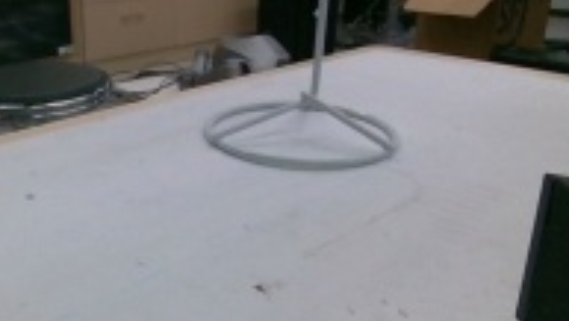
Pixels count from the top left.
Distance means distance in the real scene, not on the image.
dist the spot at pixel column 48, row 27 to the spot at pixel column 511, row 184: 2.67 metres
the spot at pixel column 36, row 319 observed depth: 0.25 metres
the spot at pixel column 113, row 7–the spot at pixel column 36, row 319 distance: 2.83 metres
